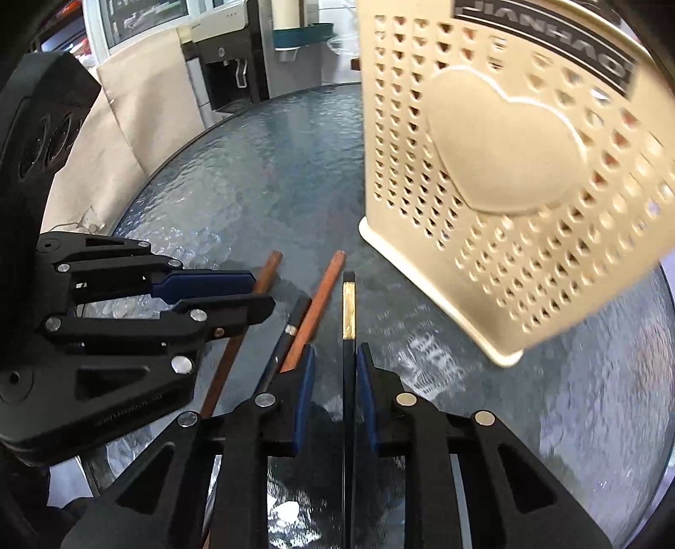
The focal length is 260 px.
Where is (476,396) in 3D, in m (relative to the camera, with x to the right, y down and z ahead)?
(0.079, 0.063, 0.122)

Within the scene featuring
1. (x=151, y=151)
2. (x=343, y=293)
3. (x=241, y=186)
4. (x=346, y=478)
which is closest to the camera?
(x=346, y=478)

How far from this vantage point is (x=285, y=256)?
17.4 centimetres

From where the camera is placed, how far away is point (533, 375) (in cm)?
12.3

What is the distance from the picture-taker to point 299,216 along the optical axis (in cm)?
19.3

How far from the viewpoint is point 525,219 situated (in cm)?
7.2

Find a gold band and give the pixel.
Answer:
[349, 303]

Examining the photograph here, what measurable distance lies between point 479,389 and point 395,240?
10.3 cm

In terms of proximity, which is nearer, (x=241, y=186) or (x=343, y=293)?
(x=343, y=293)

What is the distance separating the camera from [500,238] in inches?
3.44

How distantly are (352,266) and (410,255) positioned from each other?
0.126 feet

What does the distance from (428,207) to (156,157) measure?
98.2cm

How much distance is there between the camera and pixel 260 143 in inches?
10.16

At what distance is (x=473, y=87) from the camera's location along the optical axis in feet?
0.180

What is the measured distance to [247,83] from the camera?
1.870ft

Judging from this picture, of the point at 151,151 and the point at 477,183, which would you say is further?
the point at 151,151

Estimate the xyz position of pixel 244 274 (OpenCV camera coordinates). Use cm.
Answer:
(-5.1, -0.6, 13.8)

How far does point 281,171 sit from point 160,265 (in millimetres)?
157
